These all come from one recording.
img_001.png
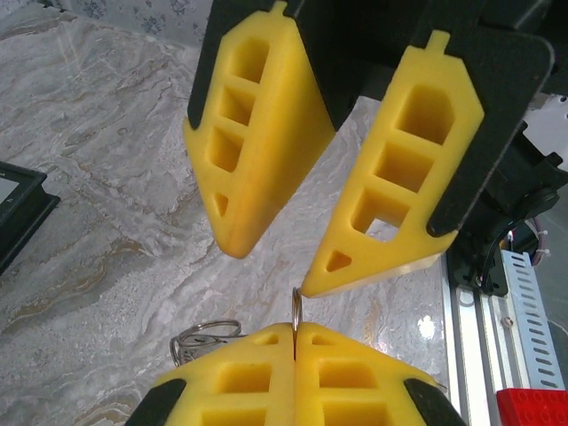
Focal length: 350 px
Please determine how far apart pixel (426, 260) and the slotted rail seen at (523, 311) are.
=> About 429 mm
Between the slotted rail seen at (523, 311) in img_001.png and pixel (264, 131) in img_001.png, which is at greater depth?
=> The slotted rail seen at (523, 311) in img_001.png
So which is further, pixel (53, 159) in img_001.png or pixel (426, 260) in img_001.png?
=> Pixel (53, 159) in img_001.png
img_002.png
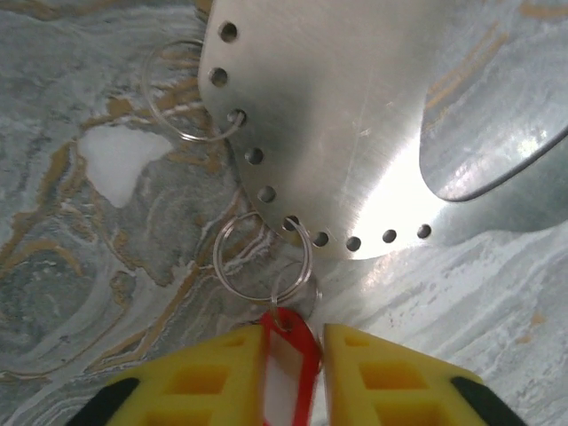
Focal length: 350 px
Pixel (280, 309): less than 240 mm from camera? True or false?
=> True
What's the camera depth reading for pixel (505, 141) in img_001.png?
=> About 65 mm
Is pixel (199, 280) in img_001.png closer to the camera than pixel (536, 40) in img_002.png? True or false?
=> False
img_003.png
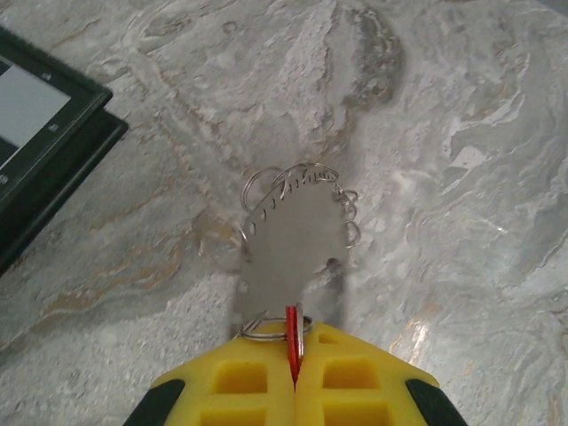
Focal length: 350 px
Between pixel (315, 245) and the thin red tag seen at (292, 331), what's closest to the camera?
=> The thin red tag seen at (292, 331)
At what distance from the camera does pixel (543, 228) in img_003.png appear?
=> About 291 mm
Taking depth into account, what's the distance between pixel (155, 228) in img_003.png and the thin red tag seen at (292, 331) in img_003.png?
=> About 185 mm
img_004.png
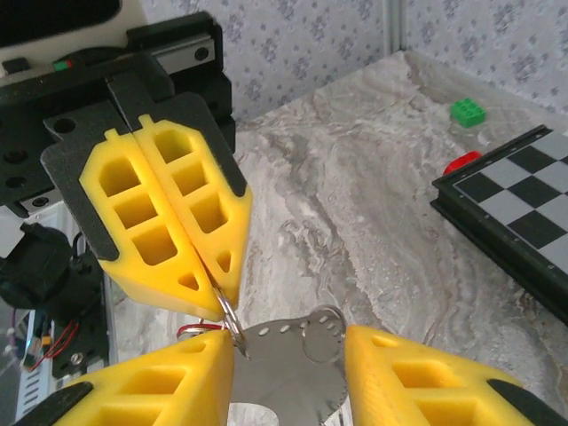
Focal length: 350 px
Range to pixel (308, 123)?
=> About 668 mm
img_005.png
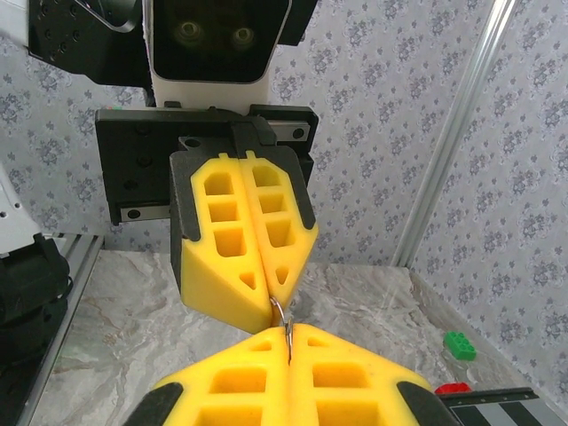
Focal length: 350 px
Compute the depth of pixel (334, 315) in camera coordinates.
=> About 627 mm
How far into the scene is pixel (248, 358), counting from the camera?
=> About 74 mm
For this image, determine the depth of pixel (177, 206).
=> About 119 mm
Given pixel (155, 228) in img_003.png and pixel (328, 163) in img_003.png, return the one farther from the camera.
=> Pixel (328, 163) in img_003.png
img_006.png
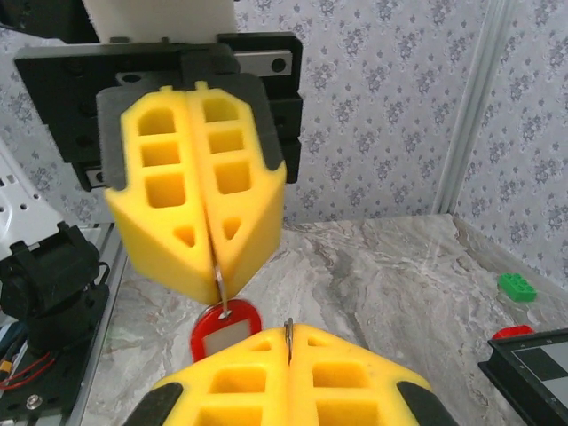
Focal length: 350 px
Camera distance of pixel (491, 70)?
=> About 719 mm
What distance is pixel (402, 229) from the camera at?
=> About 741 mm
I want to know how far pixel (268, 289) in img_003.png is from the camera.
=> About 236 mm
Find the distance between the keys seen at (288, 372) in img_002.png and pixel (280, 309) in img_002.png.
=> About 17 mm
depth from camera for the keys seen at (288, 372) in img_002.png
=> About 88 mm
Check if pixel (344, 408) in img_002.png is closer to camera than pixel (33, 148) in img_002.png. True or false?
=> True
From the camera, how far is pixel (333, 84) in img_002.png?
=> About 85 mm
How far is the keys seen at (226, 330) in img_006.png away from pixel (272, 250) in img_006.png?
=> About 30 mm
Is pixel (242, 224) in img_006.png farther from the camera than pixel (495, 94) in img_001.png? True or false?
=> True
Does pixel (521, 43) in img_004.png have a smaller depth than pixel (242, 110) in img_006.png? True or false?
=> False
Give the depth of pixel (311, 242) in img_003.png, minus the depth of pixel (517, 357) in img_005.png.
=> -378 mm
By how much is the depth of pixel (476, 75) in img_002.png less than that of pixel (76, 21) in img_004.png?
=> 27 mm
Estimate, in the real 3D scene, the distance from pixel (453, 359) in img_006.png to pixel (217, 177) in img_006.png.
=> About 455 mm
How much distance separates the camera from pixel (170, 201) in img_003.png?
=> About 244 mm
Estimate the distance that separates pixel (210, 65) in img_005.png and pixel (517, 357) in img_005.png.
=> About 746 mm
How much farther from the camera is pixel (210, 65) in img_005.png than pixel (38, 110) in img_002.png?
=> 54 mm
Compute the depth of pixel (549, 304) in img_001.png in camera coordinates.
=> About 418 mm
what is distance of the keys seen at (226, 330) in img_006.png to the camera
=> About 98 mm
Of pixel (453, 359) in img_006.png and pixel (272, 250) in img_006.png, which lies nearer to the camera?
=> Pixel (272, 250) in img_006.png
